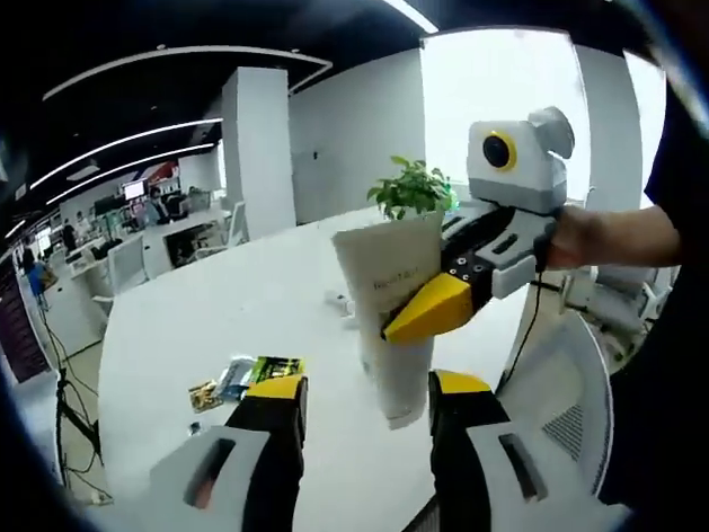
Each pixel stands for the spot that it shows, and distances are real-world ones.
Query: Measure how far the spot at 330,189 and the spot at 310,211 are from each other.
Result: My estimate is 0.64 m.
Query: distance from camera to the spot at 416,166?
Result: Somewhere near 1.07 m.
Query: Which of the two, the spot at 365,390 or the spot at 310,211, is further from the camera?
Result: The spot at 310,211 is further.
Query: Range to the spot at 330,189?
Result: Depth: 3.46 m.
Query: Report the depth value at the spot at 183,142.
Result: 3.90 m or so.
